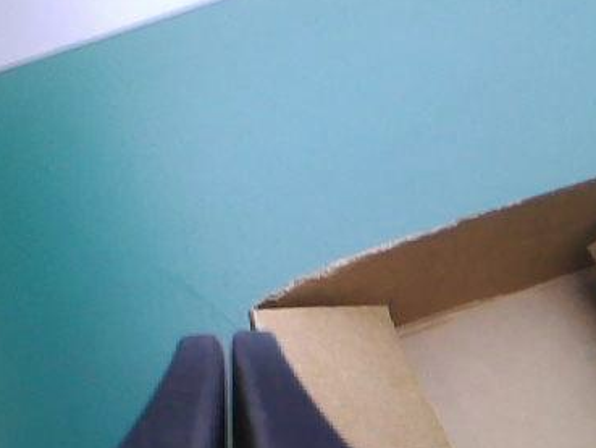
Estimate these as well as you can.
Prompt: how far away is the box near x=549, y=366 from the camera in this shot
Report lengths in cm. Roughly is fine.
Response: 53 cm from the camera.

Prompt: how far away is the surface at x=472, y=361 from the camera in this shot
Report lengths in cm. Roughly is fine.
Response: 53 cm from the camera.

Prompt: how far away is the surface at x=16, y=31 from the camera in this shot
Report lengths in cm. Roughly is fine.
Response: 108 cm from the camera.

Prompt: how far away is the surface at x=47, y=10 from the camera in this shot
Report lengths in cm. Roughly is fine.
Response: 109 cm from the camera.

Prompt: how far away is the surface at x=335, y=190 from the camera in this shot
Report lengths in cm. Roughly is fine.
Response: 59 cm from the camera.

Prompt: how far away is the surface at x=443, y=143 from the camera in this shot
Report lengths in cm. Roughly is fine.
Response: 60 cm from the camera.

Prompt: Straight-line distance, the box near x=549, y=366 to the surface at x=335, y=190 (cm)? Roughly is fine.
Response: The distance is about 18 cm.

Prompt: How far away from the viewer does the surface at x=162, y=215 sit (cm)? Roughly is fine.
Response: Close to 58 cm.

